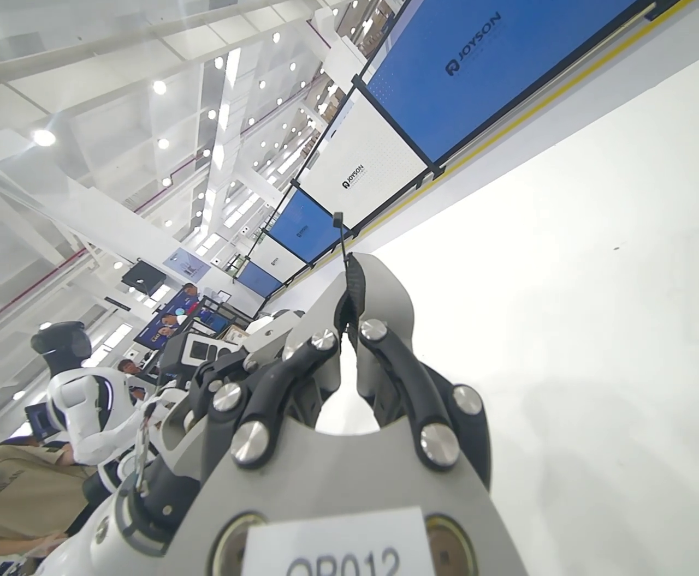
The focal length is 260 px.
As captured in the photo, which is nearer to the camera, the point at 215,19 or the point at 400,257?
the point at 400,257

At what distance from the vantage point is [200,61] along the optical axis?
16.982ft

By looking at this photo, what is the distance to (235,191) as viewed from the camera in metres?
7.023

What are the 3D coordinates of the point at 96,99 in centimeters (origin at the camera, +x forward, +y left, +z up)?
(421.1, 450.2, 306.9)

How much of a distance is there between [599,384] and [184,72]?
791.0cm

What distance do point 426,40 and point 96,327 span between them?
8851 mm

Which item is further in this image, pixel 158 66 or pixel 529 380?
pixel 158 66

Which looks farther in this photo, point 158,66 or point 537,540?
point 158,66

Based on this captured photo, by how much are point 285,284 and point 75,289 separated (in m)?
5.970

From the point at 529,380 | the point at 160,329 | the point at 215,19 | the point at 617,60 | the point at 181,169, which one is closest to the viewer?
the point at 529,380

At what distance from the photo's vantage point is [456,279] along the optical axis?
0.331 meters

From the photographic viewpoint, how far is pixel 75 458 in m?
0.942

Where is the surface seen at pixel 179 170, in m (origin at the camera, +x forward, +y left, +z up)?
(6.854, 4.920, 2.958)

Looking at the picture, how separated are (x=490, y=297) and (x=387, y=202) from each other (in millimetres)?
2736

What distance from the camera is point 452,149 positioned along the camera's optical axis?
7.105 feet

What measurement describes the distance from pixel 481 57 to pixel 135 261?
20.515ft

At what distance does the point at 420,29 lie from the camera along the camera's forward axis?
168.6 cm

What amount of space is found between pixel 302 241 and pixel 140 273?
3546 mm

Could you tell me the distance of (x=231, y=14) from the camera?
555.3cm

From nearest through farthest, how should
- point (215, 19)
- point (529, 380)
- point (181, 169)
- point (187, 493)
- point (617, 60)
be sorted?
point (187, 493)
point (529, 380)
point (617, 60)
point (215, 19)
point (181, 169)

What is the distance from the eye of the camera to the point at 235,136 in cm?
671.7

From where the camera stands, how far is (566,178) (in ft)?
0.942

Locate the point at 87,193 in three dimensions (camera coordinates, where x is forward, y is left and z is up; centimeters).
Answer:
(470.9, 521.7, 158.2)
